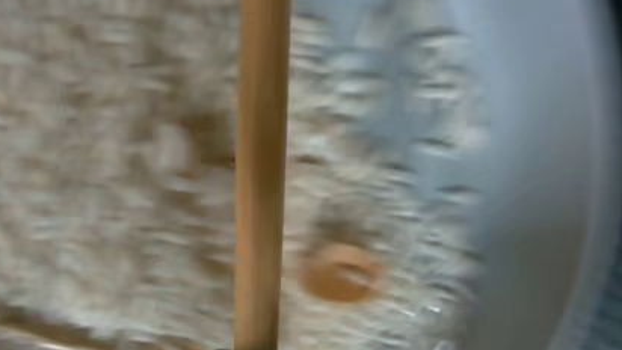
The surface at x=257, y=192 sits 84 millimeters from the camera.
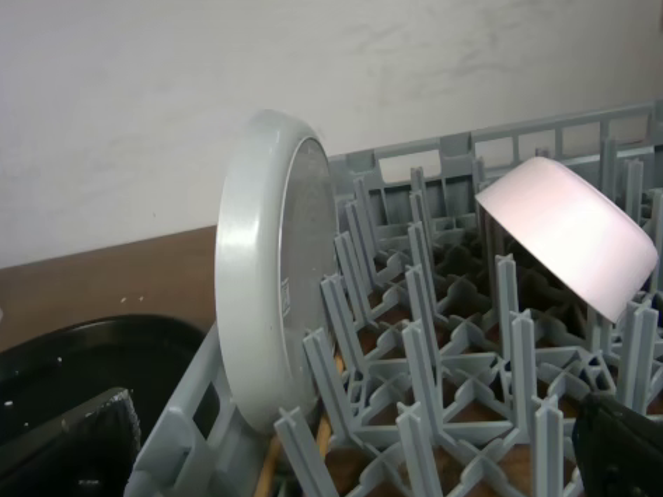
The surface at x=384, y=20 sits 533 millimeters from the camera.
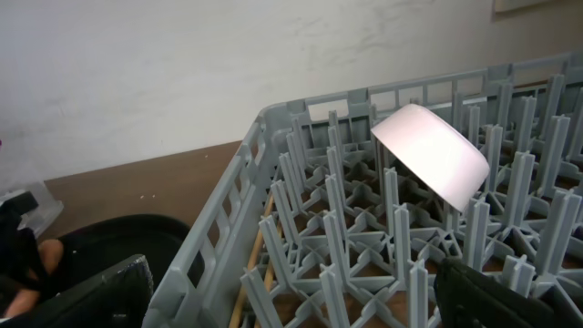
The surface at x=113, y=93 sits 621 millimeters from the camera.
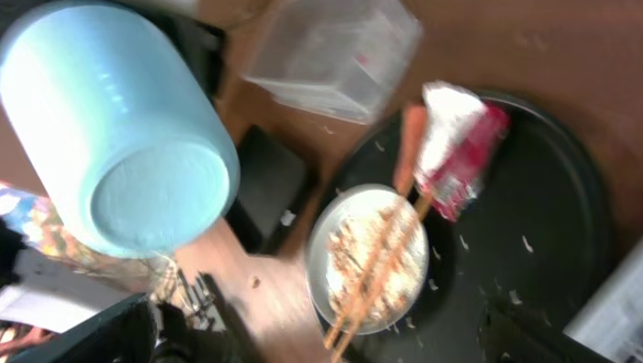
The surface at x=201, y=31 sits 220 millimeters from the camera.
